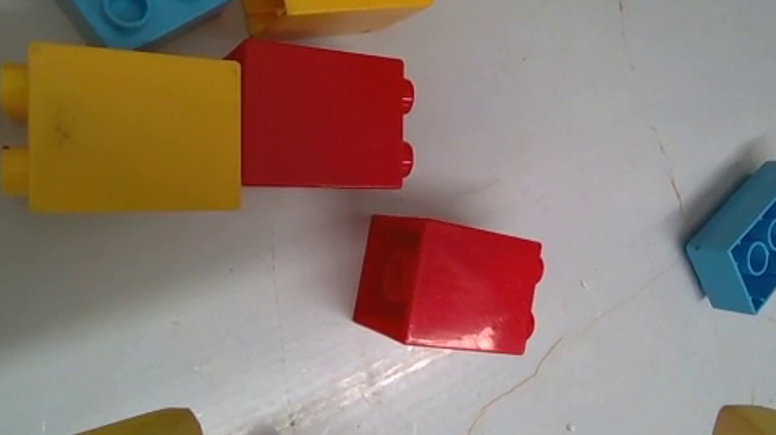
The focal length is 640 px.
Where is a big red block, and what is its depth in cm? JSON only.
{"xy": [442, 284], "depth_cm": 16.2}
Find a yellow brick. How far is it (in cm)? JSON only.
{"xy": [136, 131], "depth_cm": 12.5}
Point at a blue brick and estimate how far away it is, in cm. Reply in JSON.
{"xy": [765, 227], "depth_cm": 24.9}
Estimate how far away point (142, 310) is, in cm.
15.4
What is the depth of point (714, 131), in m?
0.266
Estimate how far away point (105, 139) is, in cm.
12.2
